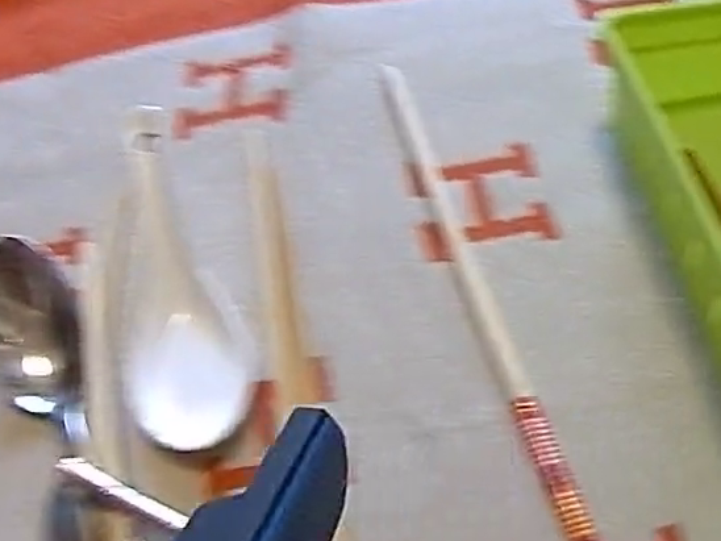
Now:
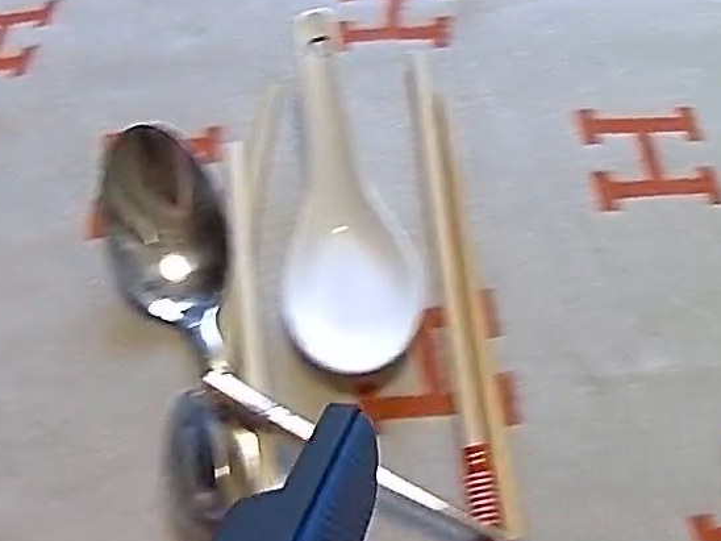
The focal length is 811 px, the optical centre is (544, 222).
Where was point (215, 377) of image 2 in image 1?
[75, 466]
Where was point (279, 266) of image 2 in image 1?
[128, 356]
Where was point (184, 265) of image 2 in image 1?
[46, 364]
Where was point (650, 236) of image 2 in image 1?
[481, 282]
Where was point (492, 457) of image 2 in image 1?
hidden
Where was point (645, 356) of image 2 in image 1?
[474, 405]
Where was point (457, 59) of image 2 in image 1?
[292, 130]
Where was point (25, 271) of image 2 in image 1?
out of view
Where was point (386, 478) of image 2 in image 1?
out of view
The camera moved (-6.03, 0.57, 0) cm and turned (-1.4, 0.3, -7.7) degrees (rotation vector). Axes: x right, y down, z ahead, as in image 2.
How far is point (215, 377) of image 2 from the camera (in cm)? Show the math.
In image 1: (75, 466)
Lens distortion: too large to triangulate
Estimated depth ≈ 20.4 cm
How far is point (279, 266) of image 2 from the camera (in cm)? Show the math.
In image 1: (128, 356)
Lens distortion: too large to triangulate
Estimated depth ≈ 24.4 cm
